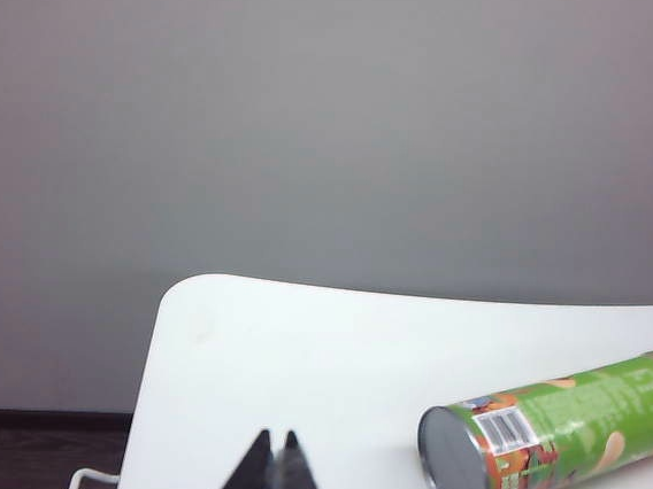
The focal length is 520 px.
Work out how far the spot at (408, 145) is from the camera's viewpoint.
0.757 meters
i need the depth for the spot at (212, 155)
0.745 meters
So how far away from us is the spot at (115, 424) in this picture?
1.070 meters
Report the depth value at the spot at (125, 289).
0.878 meters
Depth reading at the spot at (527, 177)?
0.803 meters
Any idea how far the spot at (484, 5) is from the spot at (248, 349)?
0.516 meters
